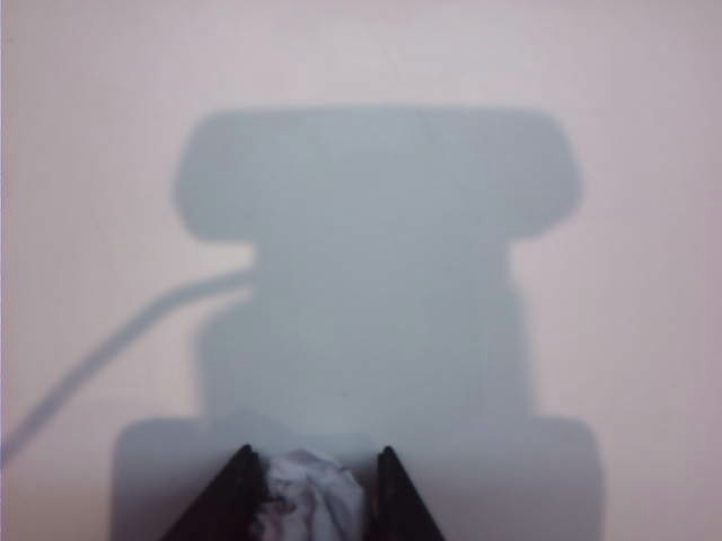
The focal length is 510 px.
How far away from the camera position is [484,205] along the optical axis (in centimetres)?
10.6

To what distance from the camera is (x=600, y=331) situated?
0.107m

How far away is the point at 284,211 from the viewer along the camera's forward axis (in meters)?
0.105

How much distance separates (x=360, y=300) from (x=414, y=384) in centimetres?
2.1

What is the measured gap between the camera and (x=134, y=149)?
0.341 ft

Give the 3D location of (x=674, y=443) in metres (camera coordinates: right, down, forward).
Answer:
(0.064, 0.037, 0.107)

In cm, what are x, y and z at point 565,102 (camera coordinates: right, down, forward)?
(4.1, -3.5, 10.6)

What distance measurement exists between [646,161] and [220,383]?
0.325 ft

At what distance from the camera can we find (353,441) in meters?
0.105

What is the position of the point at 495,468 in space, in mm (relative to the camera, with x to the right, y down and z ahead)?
(26, 41, 106)

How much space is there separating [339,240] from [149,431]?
0.054 metres

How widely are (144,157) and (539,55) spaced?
83 millimetres

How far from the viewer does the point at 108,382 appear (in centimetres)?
10.4

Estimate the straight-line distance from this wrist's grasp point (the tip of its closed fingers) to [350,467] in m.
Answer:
0.012

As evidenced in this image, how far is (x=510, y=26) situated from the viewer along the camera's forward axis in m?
0.106

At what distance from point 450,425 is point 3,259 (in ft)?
0.317

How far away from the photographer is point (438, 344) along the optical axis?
0.348ft

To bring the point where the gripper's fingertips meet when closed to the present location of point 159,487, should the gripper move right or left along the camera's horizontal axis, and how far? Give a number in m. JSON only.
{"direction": "left", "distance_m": 0.033}

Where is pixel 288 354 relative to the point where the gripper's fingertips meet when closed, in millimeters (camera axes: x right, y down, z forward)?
(-7, -20, 9)

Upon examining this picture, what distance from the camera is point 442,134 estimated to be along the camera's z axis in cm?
10.6

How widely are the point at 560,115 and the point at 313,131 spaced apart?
0.168ft
